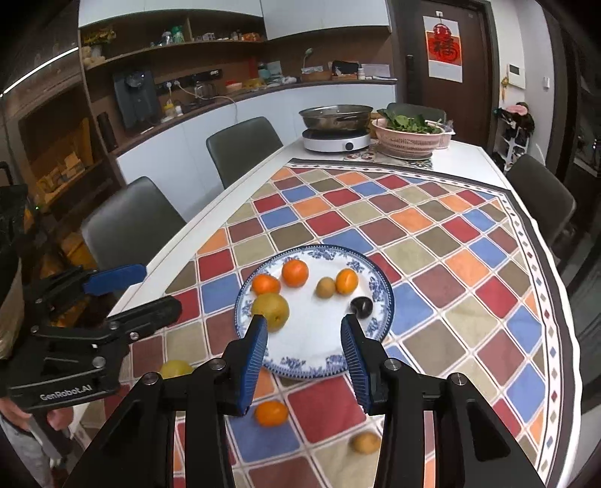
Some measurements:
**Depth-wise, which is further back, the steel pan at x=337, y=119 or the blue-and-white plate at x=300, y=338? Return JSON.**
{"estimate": "steel pan"}

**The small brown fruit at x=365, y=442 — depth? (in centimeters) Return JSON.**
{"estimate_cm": 16.3}

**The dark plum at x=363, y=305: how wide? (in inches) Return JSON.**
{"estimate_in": 1.2}

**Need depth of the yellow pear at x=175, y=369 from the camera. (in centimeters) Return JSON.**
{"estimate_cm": 22.6}

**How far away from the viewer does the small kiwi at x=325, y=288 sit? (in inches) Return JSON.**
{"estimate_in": 12.2}

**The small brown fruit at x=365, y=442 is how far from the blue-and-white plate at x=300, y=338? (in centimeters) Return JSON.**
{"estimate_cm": 15.3}

